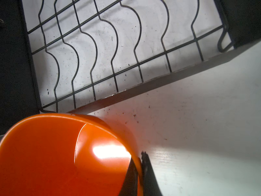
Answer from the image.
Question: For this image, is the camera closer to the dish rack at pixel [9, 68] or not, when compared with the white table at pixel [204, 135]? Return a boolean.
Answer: False

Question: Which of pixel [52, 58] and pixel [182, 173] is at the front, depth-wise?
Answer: That's pixel [182, 173].

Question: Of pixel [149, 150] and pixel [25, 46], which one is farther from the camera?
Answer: pixel [25, 46]

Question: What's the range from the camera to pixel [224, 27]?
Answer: Maybe 4.7 in.

